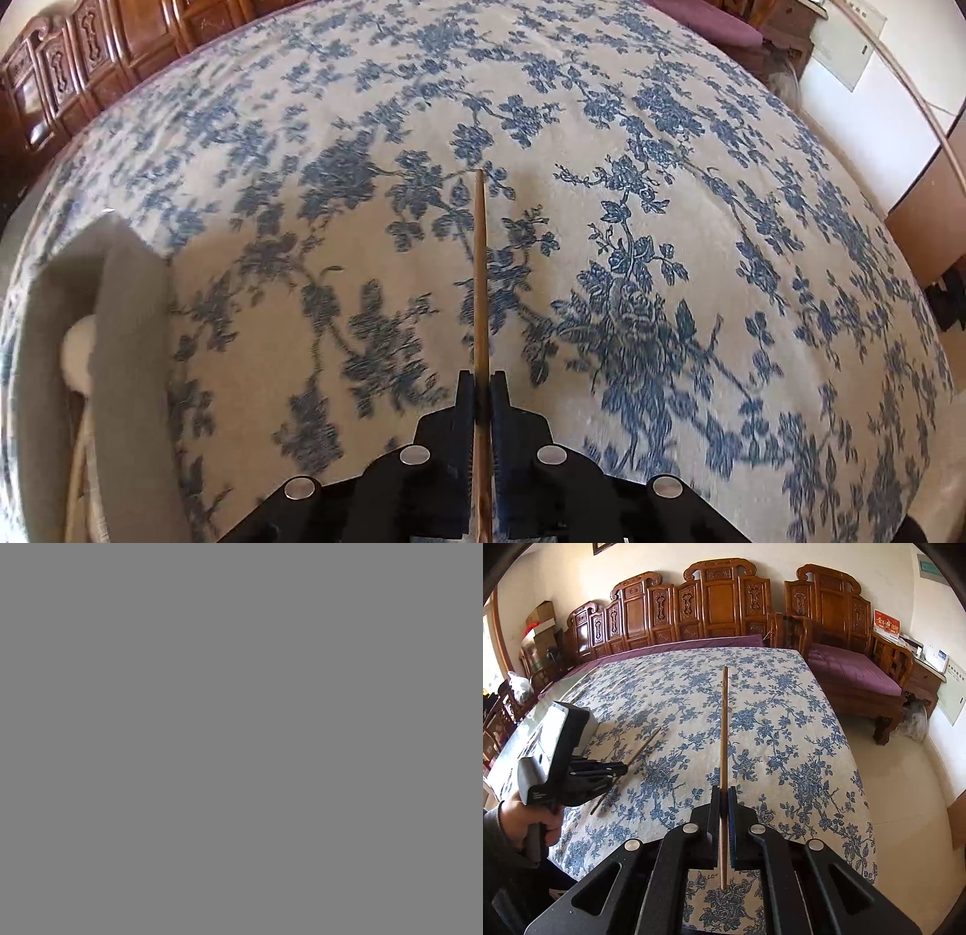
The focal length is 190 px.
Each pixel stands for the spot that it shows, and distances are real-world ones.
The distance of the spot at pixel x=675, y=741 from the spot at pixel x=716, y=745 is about 3.1 in.
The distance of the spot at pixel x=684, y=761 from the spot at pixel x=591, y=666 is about 63.0 in.
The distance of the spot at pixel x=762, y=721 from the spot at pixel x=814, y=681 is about 9.8 in.
